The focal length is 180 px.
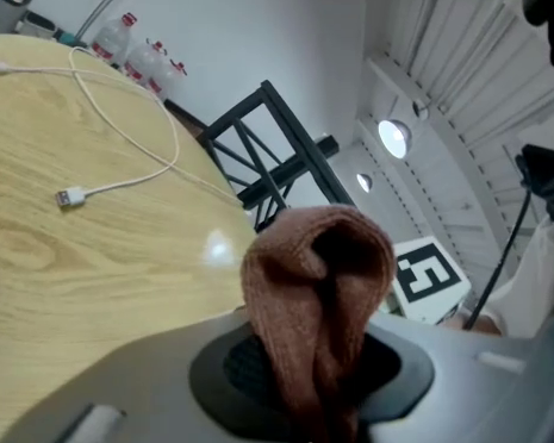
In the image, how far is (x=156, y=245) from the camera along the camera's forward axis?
19.1 cm

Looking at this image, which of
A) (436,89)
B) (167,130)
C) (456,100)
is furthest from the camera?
(436,89)

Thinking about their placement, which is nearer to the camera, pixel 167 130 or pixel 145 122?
pixel 145 122

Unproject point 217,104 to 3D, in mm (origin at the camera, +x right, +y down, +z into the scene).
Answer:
(-697, -1297, 1806)

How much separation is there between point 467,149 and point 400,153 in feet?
3.001

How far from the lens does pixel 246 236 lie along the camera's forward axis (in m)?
0.388

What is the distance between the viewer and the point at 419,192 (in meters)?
2.844

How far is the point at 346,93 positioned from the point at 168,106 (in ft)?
8.064

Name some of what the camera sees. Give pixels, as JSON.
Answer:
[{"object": "folded brown cloth", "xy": [317, 301]}]

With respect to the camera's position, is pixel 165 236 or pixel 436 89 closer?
pixel 165 236

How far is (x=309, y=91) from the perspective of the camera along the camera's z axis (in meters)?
2.103

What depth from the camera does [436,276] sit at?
4.48 inches

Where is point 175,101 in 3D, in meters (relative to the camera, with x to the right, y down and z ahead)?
(-1.056, -1.187, 1.549)

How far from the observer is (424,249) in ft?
0.454

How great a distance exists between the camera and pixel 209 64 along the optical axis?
1.346 meters

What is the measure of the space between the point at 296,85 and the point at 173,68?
1.438 meters

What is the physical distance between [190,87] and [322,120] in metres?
2.167

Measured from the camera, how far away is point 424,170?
2.457 meters
